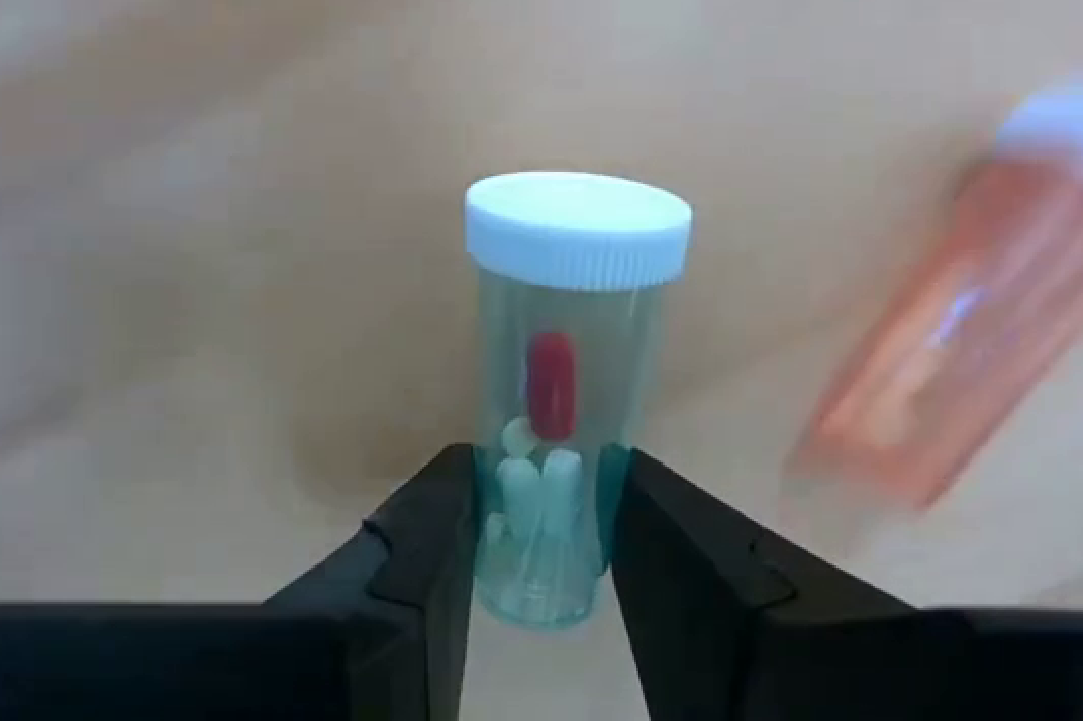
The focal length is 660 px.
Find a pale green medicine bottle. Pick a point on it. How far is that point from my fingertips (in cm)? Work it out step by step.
Where the fingertips would meet: pixel (552, 477), depth ≈ 11.0 cm
Pale green medicine bottle: pixel (552, 398), depth ≈ 8.6 cm
Ahead = object depth - fingertip depth = 8.6 - 11.0 = -2.4 cm
Right of the fingertips ≈ -0.2 cm
Down from the fingertips ≈ -1.4 cm
Total distance = √(ahead² + right² + down²) = √((-2.4)² + (-0.2)² + (-1.4)²) = 2.8 cm
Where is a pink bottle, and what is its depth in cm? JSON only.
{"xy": [972, 316], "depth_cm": 13.2}
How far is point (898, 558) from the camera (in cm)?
15.5
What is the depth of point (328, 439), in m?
0.120
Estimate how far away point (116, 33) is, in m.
0.091
